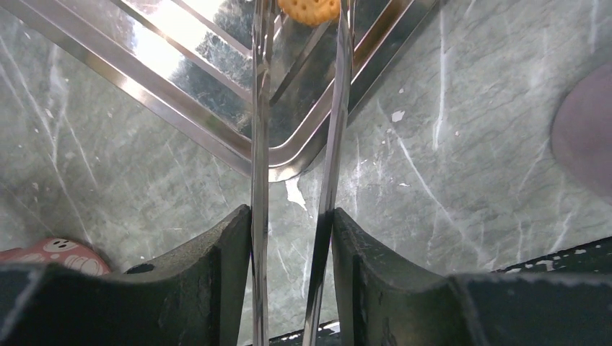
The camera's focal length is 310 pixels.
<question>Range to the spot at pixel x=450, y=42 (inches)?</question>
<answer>6.9</answer>
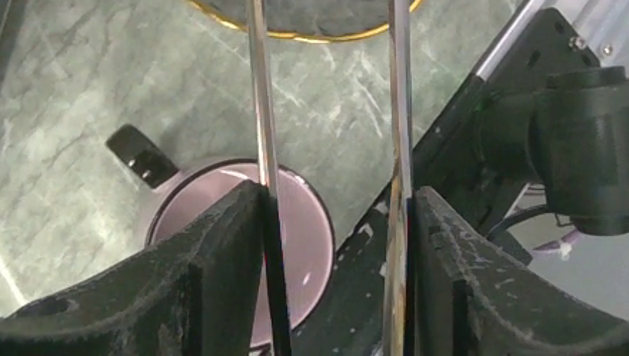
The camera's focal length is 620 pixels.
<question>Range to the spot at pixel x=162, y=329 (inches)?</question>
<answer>3.2</answer>
